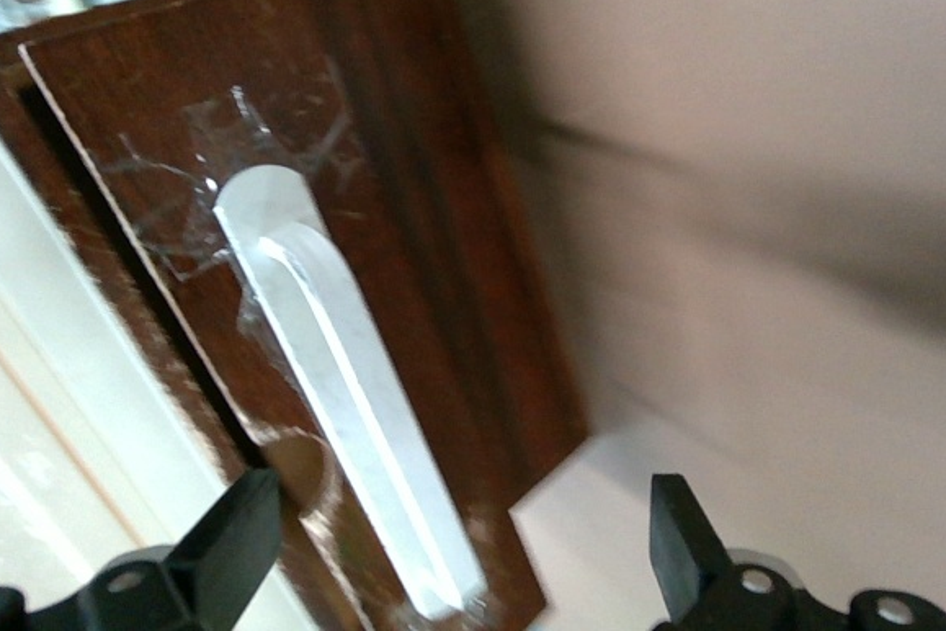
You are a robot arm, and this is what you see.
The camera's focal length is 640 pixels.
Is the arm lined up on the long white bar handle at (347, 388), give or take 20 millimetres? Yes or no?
No.
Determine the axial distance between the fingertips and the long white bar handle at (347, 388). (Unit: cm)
Approx. 9.1 centimetres.
